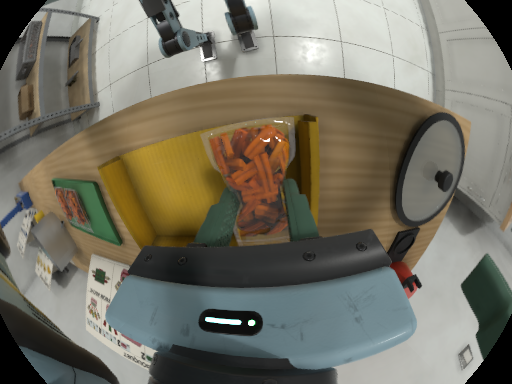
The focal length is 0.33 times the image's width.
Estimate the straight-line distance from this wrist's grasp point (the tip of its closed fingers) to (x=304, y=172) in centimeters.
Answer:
6.3

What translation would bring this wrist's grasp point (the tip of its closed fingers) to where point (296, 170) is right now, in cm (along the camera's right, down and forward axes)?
(4.6, -2.7, 5.3)

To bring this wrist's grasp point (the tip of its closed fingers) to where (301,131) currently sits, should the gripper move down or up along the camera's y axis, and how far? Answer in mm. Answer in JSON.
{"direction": "up", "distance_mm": 63}

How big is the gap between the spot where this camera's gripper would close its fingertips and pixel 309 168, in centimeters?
5.3

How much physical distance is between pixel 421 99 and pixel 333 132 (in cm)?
16.7

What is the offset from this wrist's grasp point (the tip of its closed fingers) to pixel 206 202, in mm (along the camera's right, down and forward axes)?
(-75, 15, 84)

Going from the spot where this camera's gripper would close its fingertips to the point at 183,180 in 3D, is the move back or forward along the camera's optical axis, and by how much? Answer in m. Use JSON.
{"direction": "forward", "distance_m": 0.068}

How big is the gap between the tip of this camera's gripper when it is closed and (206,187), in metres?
0.10

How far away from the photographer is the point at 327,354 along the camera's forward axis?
0.083 ft

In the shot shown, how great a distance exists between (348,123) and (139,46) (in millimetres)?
1351

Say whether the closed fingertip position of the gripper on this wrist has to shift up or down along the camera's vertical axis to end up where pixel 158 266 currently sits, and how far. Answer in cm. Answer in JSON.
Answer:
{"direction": "down", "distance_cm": 3.2}

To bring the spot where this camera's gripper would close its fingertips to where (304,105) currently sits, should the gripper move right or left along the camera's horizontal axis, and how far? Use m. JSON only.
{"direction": "right", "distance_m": 0.050}

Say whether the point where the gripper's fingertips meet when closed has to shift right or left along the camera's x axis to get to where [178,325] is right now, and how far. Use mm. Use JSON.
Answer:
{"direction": "left", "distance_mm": 27}

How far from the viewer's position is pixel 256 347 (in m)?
0.03

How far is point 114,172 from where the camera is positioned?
0.626 ft

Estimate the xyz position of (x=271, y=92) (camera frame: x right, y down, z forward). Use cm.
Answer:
(1.7, -10.9, 16.5)

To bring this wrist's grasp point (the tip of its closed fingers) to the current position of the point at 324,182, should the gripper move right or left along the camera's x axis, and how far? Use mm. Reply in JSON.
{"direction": "right", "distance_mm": 87}

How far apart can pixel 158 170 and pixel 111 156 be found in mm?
107

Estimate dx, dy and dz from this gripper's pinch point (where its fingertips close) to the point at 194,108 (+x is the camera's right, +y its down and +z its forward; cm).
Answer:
(-7.7, -9.9, 2.4)

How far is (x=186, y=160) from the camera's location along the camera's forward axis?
20.7cm
